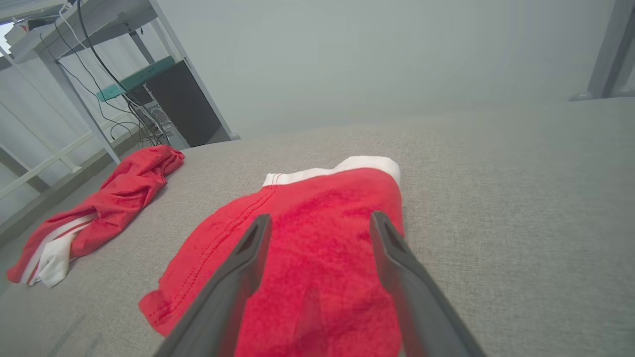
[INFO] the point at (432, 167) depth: 232 mm
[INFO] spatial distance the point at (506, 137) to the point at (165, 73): 1666 mm
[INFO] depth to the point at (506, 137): 237 mm
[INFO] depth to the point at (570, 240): 145 mm
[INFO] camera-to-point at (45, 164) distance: 1781 mm
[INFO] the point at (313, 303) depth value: 124 mm
